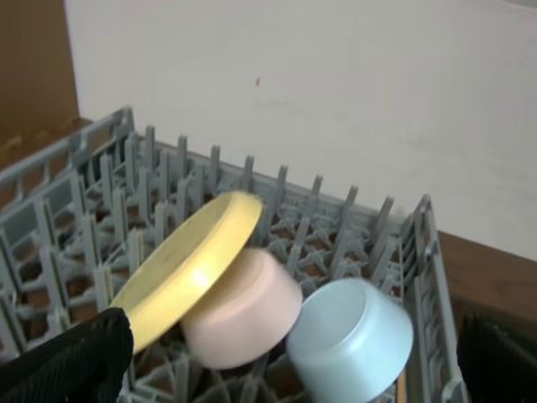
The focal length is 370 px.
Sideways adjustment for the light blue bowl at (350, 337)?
4.9 cm right
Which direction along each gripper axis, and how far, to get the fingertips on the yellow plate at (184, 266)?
7.5 cm left; 8.3 cm down; 14.1 cm forward
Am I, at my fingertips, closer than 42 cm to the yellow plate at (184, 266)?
Yes
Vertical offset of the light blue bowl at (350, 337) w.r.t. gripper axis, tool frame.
15.4 cm down
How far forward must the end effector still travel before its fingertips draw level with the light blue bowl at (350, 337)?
14.4 cm
